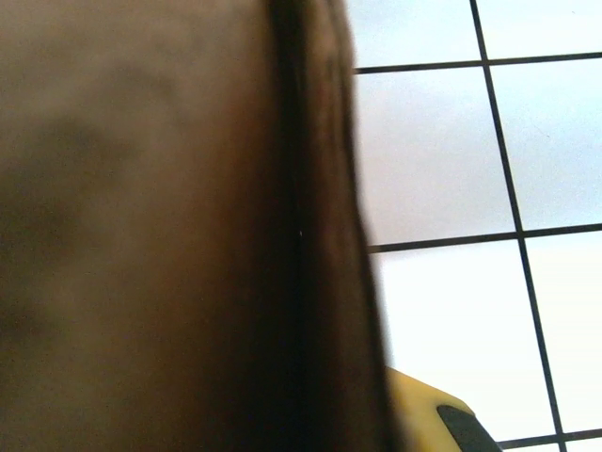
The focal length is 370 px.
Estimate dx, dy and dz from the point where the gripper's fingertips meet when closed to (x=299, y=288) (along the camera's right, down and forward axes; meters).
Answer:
(-0.003, -0.008, 0.077)

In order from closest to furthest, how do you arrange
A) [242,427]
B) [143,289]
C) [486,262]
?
[242,427] → [143,289] → [486,262]

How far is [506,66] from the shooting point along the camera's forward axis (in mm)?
211

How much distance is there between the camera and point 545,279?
0.191m

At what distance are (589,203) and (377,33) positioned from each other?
15.0 centimetres

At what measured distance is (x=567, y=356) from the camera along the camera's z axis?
0.185m

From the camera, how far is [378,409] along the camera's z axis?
7.1 cm

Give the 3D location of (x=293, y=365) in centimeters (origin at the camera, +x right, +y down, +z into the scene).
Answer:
(-0.1, 2.8, 7.8)

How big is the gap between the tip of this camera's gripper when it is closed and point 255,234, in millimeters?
93

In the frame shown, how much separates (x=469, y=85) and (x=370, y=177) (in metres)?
0.081

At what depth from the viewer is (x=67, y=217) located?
0.177 metres

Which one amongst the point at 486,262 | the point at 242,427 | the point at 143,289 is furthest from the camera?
the point at 486,262

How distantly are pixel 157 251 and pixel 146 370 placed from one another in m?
0.053

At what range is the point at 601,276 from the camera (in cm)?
19.3

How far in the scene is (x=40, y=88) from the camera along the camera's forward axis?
0.629ft

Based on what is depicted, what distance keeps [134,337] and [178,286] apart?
0.029 m

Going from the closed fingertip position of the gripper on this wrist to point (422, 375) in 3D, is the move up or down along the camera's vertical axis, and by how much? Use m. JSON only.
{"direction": "down", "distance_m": 0.037}

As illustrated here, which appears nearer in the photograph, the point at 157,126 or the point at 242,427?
the point at 242,427

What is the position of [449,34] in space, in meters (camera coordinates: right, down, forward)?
(0.086, -0.113, 0.213)

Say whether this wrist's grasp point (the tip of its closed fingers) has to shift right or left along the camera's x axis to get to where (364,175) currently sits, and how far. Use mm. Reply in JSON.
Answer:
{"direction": "right", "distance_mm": 32}

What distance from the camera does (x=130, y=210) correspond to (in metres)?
0.179

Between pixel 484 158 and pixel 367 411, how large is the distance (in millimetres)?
174

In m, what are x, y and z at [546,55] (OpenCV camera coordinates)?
(0.142, -0.101, 0.213)

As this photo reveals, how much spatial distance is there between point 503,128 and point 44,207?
9.54 inches

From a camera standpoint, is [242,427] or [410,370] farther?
[410,370]

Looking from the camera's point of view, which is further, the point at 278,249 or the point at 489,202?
the point at 489,202

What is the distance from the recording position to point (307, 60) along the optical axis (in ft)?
0.664
